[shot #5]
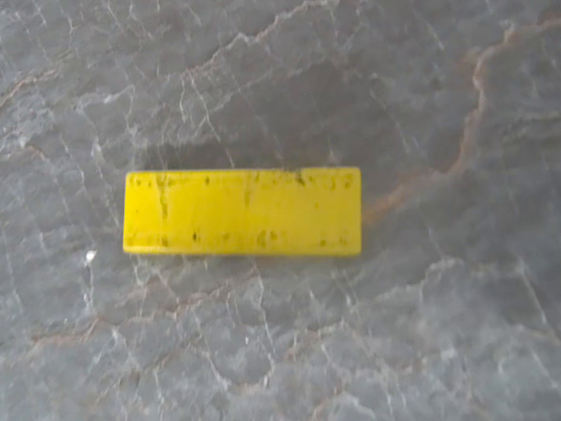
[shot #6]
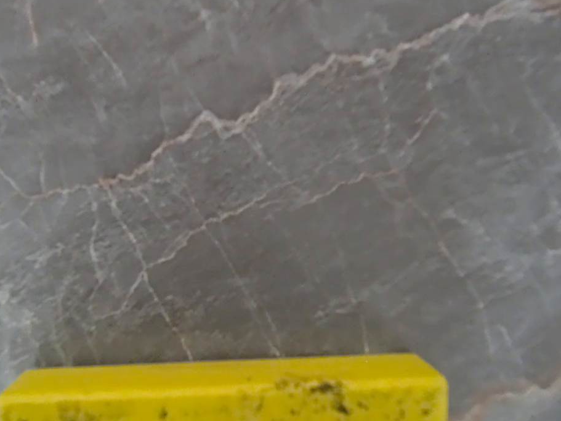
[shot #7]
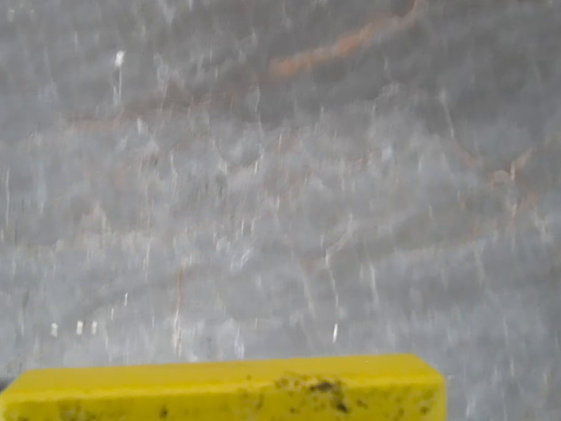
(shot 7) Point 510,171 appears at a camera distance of 24 cm.
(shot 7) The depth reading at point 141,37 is 21 cm.
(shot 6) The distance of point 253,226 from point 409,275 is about 4 cm.
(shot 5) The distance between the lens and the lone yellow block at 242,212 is 16 cm.
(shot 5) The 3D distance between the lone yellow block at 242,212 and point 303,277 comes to 4 cm.
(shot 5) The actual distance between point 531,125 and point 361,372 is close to 11 cm.
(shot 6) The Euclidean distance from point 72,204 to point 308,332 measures 6 cm.
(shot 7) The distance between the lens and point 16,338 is 20 cm.
